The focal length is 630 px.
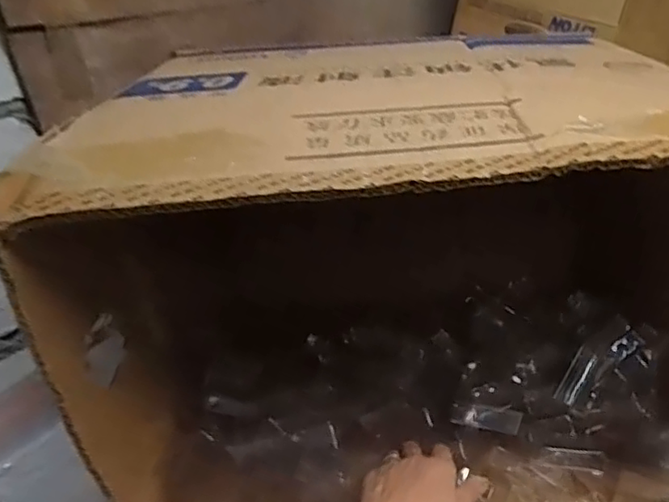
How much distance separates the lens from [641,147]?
406 millimetres

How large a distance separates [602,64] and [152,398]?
1.733 feet

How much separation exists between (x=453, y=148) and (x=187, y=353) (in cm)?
38.8

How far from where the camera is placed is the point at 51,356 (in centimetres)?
49.0

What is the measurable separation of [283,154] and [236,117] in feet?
0.313

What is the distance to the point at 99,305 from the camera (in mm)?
596

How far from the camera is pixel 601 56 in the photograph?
2.032 ft

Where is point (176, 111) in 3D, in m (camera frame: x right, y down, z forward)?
(-0.120, -0.107, 0.577)

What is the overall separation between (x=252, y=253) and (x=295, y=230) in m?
0.061

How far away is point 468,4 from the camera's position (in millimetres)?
1218

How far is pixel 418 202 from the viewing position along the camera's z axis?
86.0cm

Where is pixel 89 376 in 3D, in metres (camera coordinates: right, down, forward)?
(-0.189, 0.104, 0.538)

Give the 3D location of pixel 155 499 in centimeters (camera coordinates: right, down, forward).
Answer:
(-15.8, 22.6, 58.1)

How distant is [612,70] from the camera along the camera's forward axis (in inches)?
22.44

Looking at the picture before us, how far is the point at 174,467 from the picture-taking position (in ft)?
2.081

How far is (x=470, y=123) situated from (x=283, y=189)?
15.6 centimetres

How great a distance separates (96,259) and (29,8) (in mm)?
276

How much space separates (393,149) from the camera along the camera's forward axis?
0.457 metres
